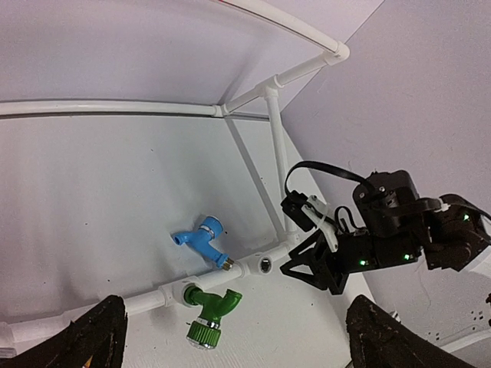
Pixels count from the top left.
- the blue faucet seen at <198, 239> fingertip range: 35.2 cm
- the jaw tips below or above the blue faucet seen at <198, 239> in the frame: below
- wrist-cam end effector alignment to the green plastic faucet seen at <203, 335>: 4.1 cm left / 18.9 cm down
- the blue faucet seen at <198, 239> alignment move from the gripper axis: 7.1 cm left / 19.3 cm down
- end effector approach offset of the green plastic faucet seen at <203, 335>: 9.8 cm
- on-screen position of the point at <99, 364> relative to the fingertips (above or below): below
